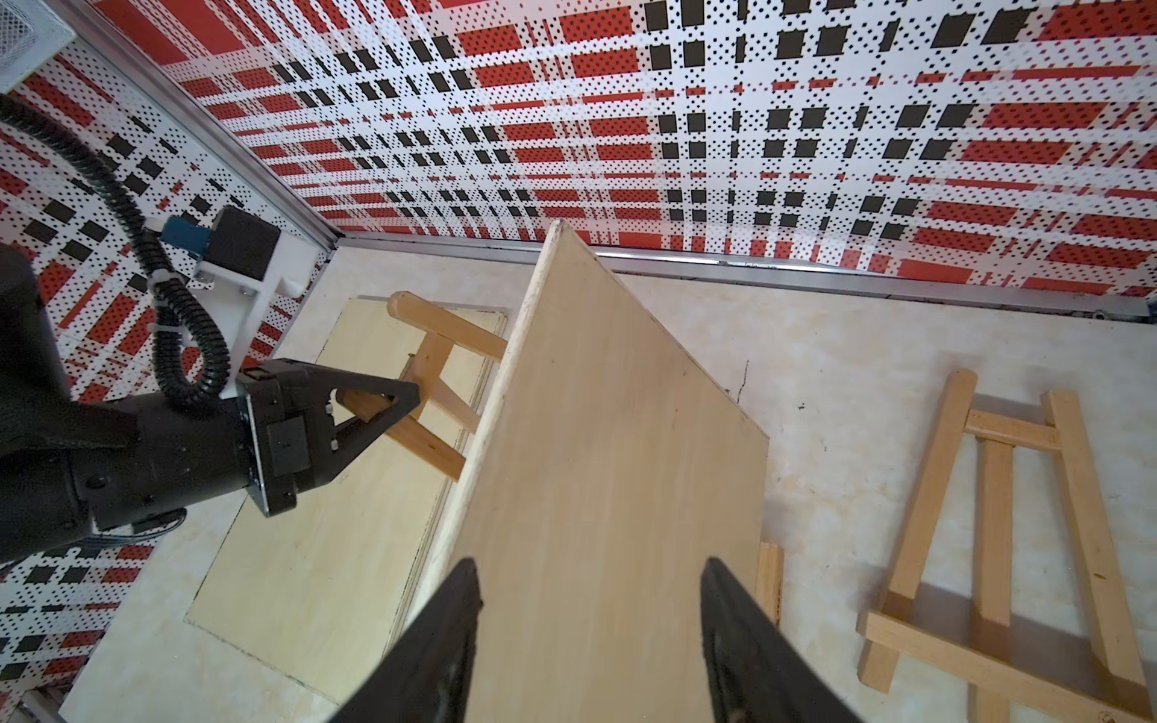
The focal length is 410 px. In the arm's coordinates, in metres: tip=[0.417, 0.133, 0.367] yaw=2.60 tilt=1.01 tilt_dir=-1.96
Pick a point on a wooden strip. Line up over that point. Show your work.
Wooden strip: pixel (877, 664)
Spot straight below the gripper: (650, 602)
Error right in the picture ≈ 0.162 m
Error up in the picture ≈ -0.036 m
Picture right, in the arm's axes = (cos(yaw), sin(yaw)) = (cos(2.60), sin(2.60)) = (-0.857, 0.516)
Picture up, in the arm's axes = (-sin(yaw), cos(yaw)) = (-0.516, -0.857)
Move = error right × picture right + error up × picture up = 0.162 × (-0.857, 0.516) + (-0.036) × (-0.516, -0.857) = (-0.120, 0.114) m
New position = tip + move = (0.417, 0.133) + (-0.120, 0.114) = (0.297, 0.247) m
Length of the move = √((-0.120)² + 0.114²) = 0.166 m
Lined up already (within 0.02 m)? 0.166 ≥ 0.02, so no
